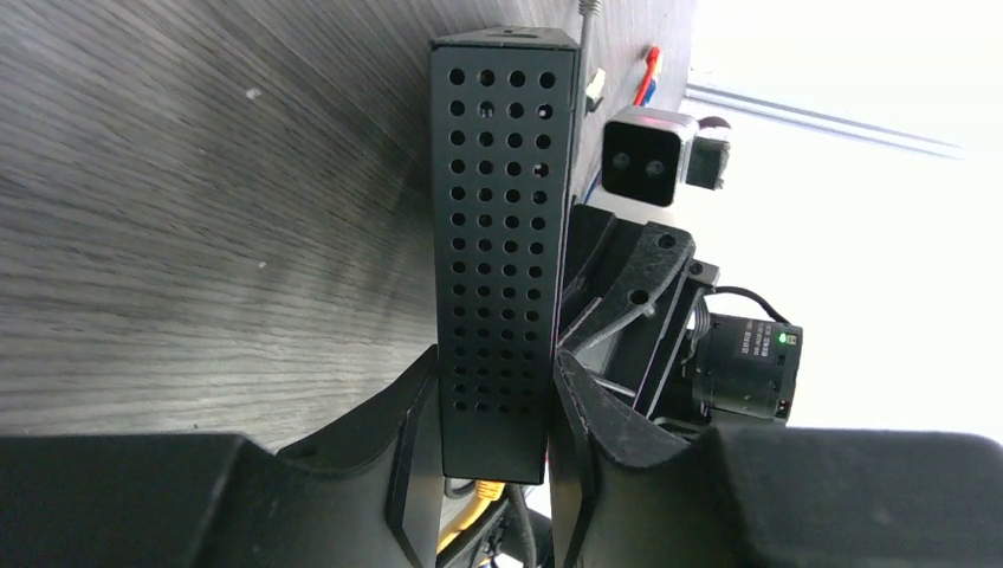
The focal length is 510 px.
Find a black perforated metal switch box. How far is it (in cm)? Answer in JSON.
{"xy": [503, 68], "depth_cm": 9.1}
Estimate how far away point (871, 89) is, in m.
0.754
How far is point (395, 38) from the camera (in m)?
0.160
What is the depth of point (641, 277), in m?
0.219
